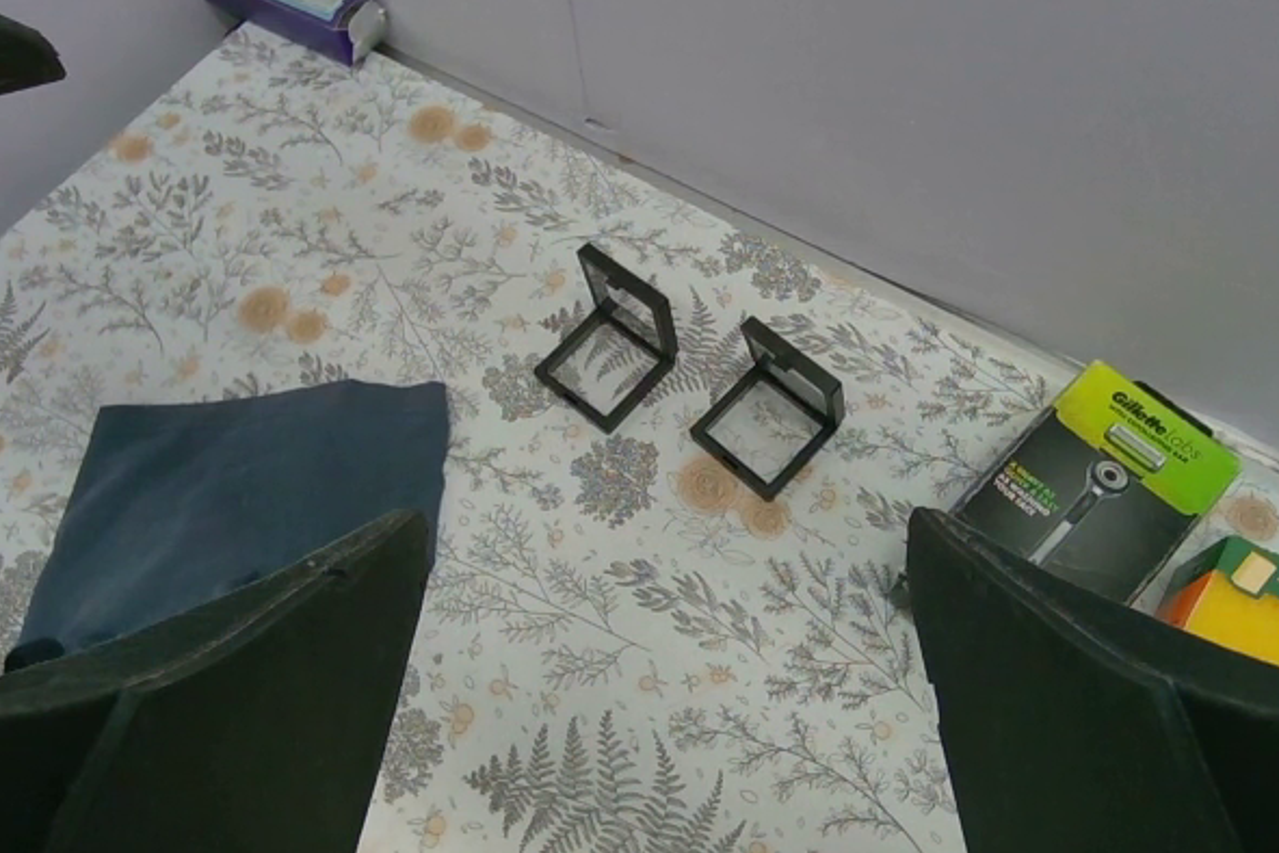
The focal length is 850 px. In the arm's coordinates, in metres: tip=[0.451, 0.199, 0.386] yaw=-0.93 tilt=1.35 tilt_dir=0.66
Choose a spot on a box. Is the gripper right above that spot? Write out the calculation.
Box: pixel (1115, 473)
Where the gripper would land: (719, 752)
Offset right in the picture ≈ 0.213 m
Offset up in the picture ≈ 0.127 m
Picture right, in the arm's axes = (cos(yaw), sin(yaw)) = (cos(-0.93), sin(-0.93)) = (0.598, -0.802)
Picture up, in the arm's axes = (-sin(yaw), cos(yaw)) = (0.802, 0.598)
Move = offset right * picture right + offset up * picture up = 0.213 * (0.598, -0.802) + 0.127 * (0.802, 0.598) = (0.229, -0.095) m
Goal = tip + move = (0.451, 0.199) + (0.229, -0.095) = (0.680, 0.104) m
Distance to move = sqrt(0.229^2 + (-0.095)^2) = 0.248 m
Lined up (within 0.02 m)? 0.248 >= 0.02, so no
